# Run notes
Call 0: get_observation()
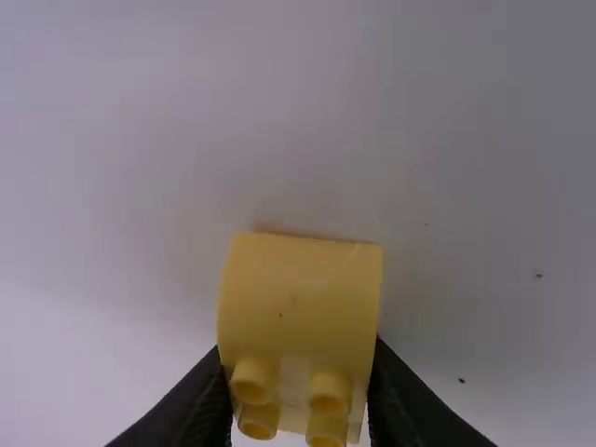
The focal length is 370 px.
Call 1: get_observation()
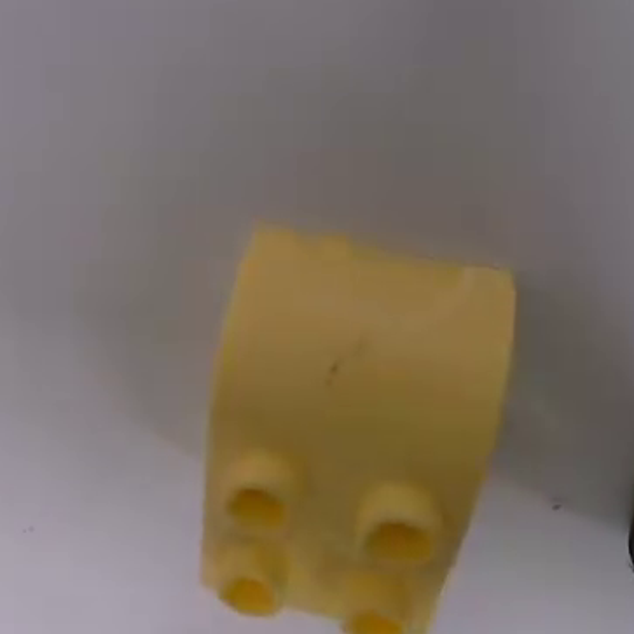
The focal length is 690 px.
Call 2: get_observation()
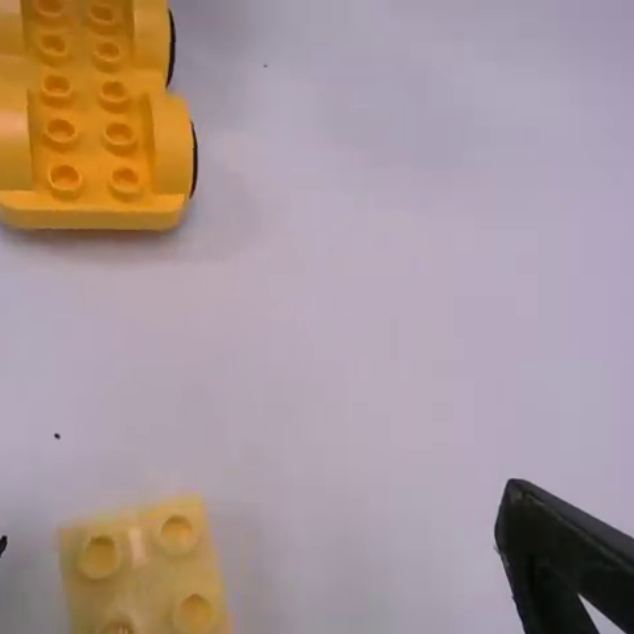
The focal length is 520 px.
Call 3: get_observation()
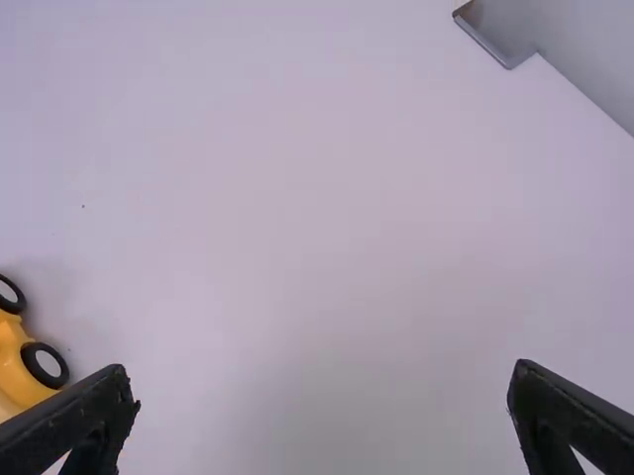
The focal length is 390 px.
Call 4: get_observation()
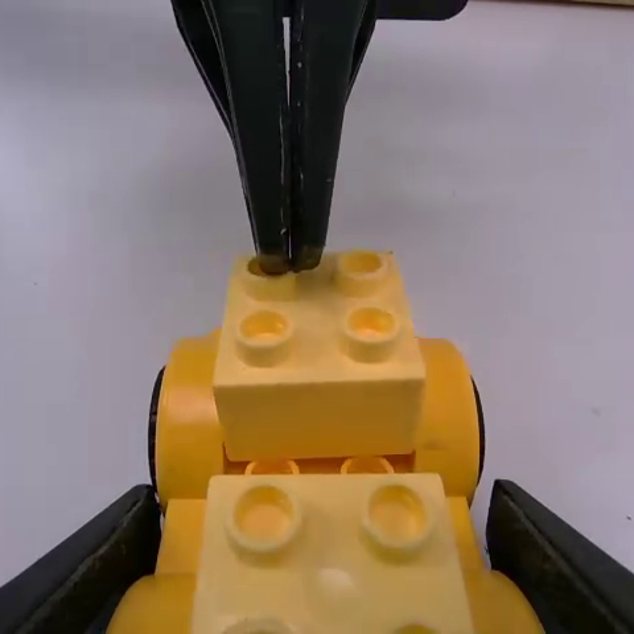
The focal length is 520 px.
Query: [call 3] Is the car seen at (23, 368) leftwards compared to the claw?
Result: yes
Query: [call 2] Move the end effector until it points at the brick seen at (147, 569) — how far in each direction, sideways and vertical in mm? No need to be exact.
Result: left 21 mm, down 23 mm
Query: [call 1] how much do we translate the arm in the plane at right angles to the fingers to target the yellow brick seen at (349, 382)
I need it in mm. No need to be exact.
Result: right 5 mm, up 29 mm
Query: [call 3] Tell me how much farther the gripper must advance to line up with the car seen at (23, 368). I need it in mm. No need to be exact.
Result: about 65 mm
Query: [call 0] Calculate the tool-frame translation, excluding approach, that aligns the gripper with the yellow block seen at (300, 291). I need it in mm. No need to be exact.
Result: left 0 mm, up 29 mm
